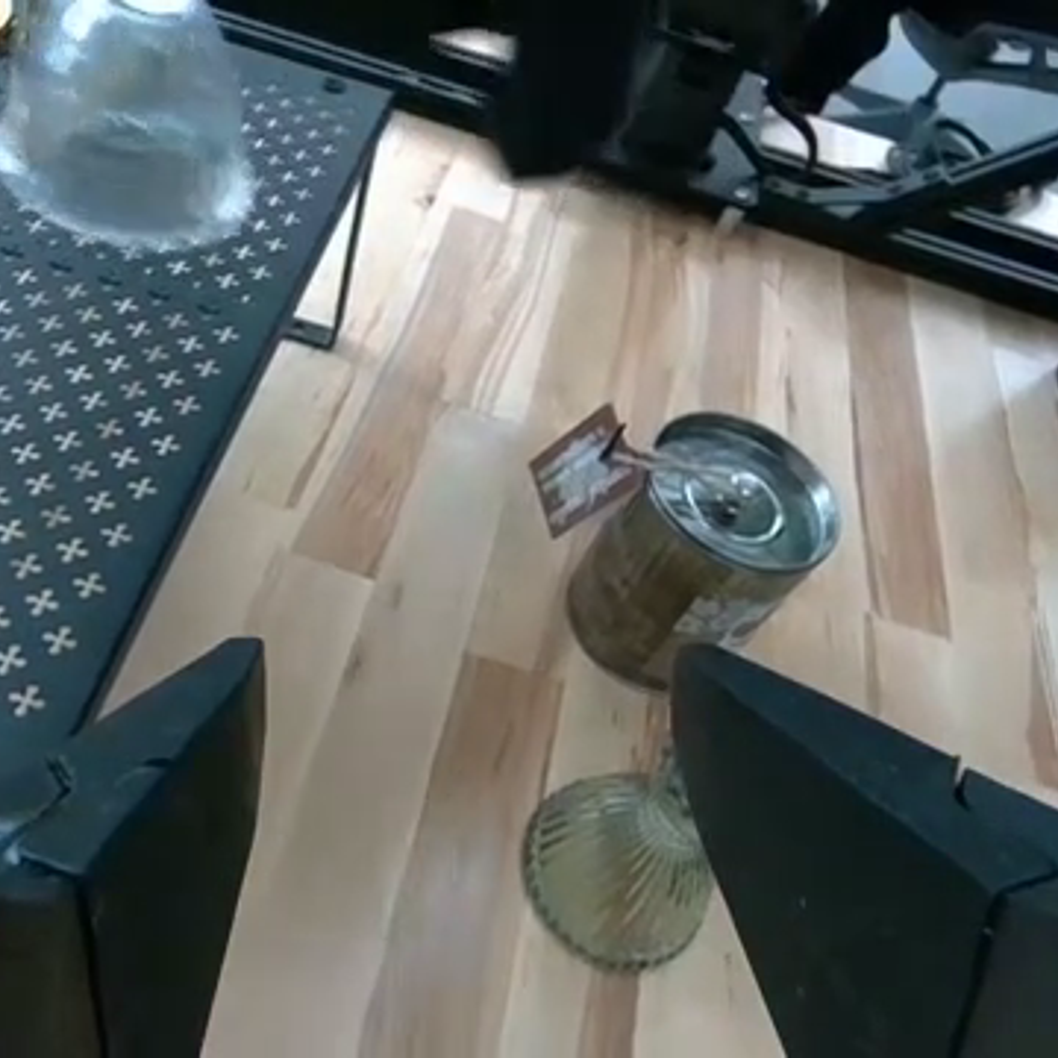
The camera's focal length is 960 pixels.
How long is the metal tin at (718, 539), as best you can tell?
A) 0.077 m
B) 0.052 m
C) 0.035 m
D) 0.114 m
D
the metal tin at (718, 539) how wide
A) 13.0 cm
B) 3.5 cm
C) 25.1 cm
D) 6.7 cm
D
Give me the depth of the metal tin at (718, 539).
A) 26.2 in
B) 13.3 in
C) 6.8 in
B
